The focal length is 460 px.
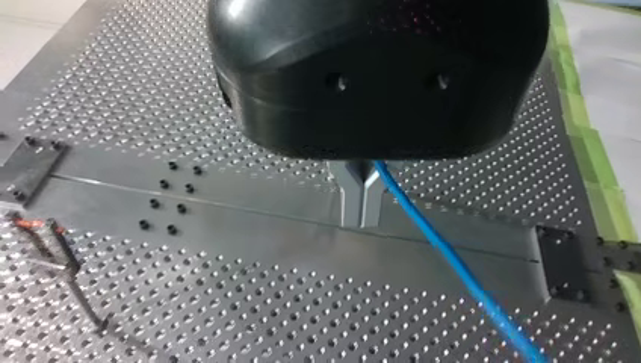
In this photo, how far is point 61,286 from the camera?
0.45 meters

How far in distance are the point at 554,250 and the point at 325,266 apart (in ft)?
0.89

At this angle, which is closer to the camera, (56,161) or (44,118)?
(56,161)

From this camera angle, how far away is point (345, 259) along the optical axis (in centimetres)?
50.6

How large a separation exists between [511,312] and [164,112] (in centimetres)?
49.4

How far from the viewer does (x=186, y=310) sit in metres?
0.45

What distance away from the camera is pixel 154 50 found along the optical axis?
70.0 cm

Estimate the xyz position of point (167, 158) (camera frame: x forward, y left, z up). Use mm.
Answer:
(568, 196, 47)

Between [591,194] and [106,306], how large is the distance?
0.60m

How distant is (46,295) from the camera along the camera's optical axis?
44.1cm

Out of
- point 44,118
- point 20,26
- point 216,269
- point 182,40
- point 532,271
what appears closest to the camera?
point 216,269

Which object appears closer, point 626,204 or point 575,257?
point 575,257

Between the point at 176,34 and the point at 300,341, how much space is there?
0.54 metres

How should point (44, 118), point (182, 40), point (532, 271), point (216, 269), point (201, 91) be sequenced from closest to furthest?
1. point (216, 269)
2. point (532, 271)
3. point (44, 118)
4. point (201, 91)
5. point (182, 40)

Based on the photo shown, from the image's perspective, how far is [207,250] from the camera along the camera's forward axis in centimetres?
49.3

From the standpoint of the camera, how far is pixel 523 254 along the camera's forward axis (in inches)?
21.19

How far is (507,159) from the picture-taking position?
639 mm

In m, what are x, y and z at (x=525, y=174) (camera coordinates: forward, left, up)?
(0.624, -0.270, 0.029)

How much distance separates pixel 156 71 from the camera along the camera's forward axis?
2.197 ft

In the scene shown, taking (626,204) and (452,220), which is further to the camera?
(626,204)

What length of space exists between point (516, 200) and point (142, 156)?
0.47 meters

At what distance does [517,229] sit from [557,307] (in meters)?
0.10

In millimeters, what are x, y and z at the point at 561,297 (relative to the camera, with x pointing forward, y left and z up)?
(500, -256, -110)
